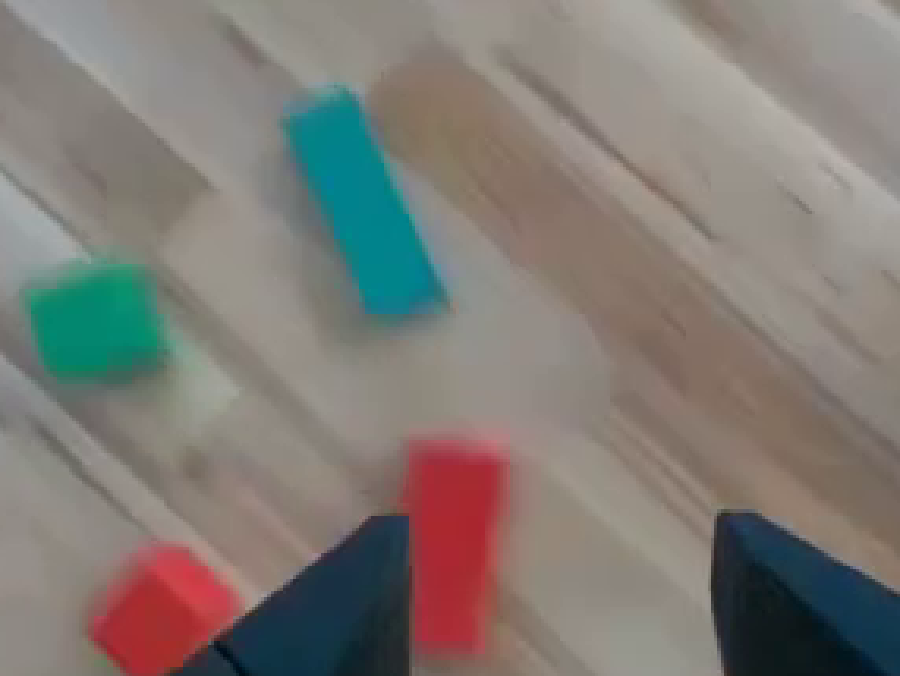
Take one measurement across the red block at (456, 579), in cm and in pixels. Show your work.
Actual size: about 6.6 cm
Endpoints: (456, 438), (456, 655)
Size in pixels = 655 - 438 = 217 px
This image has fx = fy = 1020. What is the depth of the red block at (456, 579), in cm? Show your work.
Distance = focal length * actual size / size in pixels = 1020 * 6.6 / 217 = 31.0 cm
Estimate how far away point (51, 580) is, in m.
0.331
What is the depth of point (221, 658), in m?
0.072
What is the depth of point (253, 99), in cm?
33.2
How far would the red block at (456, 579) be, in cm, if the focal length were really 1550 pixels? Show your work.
Distance = focal length * actual size / size in pixels = 1550 * 6.6 / 217 = 47.1 cm
